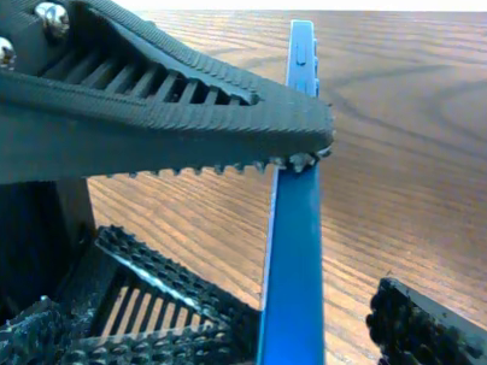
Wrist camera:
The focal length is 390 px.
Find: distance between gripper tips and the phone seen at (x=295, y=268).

0.037 meters

